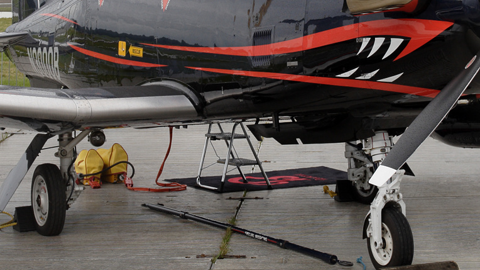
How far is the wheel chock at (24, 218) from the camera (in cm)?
566.4
